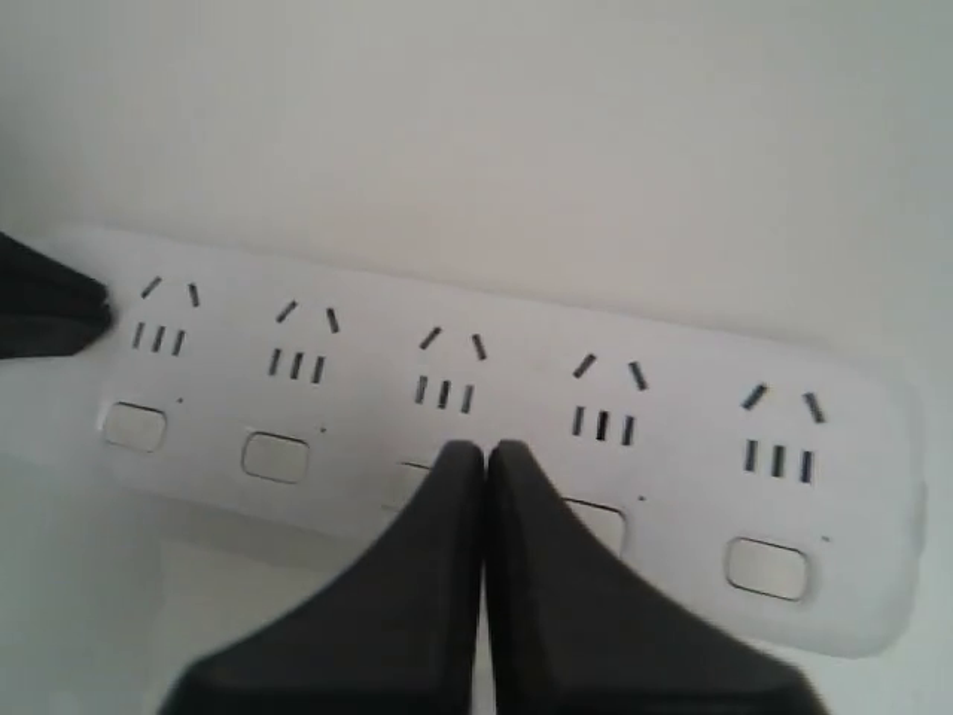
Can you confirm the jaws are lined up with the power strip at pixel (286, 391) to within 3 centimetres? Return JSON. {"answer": false}
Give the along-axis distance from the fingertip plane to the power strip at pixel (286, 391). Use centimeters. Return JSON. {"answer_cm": 9.0}
